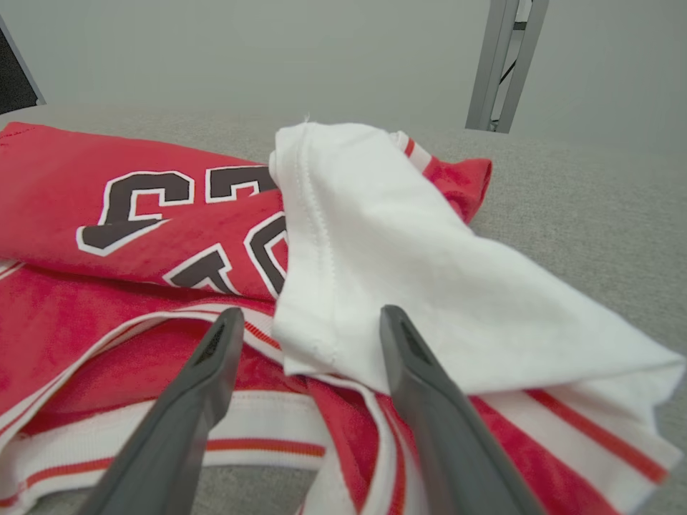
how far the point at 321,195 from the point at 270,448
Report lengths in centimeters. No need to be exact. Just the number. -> 9
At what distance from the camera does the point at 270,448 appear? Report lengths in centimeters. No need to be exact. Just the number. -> 10
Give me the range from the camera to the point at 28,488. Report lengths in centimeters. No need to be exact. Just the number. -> 9
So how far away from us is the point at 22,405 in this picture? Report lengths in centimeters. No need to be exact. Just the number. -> 10
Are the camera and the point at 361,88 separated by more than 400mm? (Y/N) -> Y
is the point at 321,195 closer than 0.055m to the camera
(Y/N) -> N
